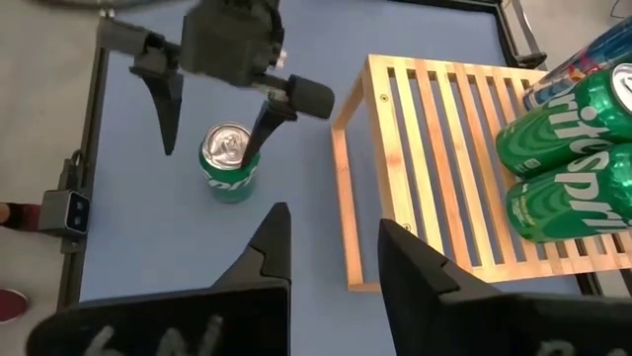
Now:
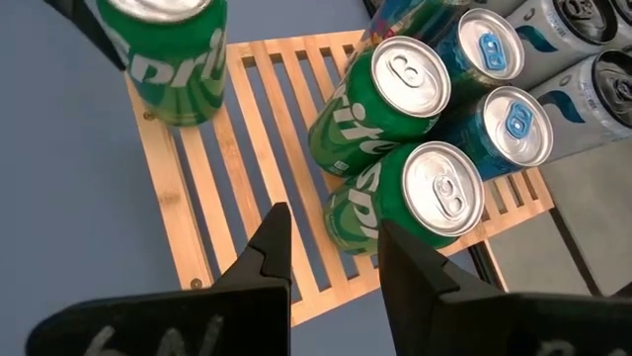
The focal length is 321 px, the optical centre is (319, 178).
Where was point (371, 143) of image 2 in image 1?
[584, 142]
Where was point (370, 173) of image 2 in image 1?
[591, 159]
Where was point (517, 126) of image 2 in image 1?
out of view
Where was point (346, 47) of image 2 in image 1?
[523, 81]
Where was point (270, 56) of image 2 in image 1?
[467, 76]
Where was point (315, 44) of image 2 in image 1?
[500, 74]
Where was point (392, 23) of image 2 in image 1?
[601, 61]
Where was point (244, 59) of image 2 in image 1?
[448, 74]
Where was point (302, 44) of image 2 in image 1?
[491, 72]
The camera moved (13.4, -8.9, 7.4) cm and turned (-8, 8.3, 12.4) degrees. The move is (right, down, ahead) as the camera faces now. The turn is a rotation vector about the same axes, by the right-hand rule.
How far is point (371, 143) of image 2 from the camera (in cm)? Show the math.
Match in image 1: (584, 142)
Lens distortion: small
Corrected for the turn = (584, 142) rotated by (8, -8.3, -12.4) degrees = (504, 53)
Shift in x = 504 - 371 = 133 px
Pixels from centre = 504 - 319 = 185 px
Depth = (focal length * move right - pixels from centre * move ahead) / shift = (321 * 13.4 - 185 * 7.4) / 133 = (4301.4 - 1369) / 133 = 2932.4 / 133 = 22.0 cm
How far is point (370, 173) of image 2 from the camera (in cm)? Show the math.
Match in image 1: (591, 159)
Lens distortion: small
Corrected for the turn = (591, 159) rotated by (8, -8.3, -12.4) degrees = (512, 68)
Shift in x = 512 - 370 = 142 px
Pixels from centre = 512 - 319 = 193 px
Depth = (focal length * move right - pixels from centre * move ahead) / shift = (321 * 13.4 - 193 * 7.4) / 142 = (4301.4 - 1428.2) / 142 = 2873.2 / 142 = 20.2 cm
